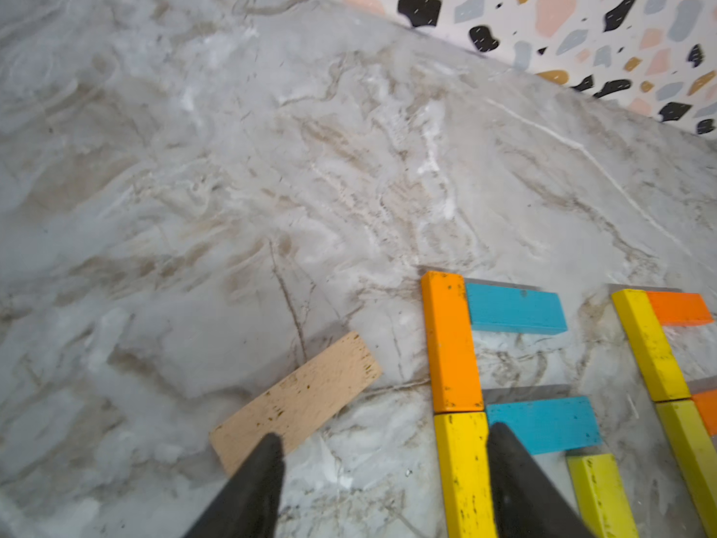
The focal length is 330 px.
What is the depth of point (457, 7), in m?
0.411
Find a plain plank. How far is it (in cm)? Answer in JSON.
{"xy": [319, 388], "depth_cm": 17.6}
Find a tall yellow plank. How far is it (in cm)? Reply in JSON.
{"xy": [462, 429], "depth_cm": 19.3}
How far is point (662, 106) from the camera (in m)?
0.560
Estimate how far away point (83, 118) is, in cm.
20.6
